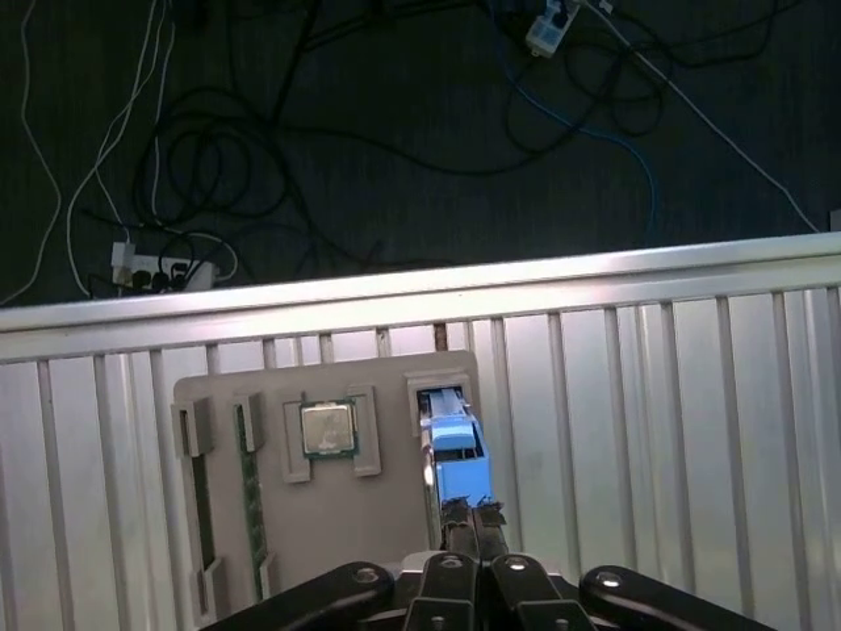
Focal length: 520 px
Question: Could you tell me the width of the processor chip, in millimetres? Digits only.
Answer: 34

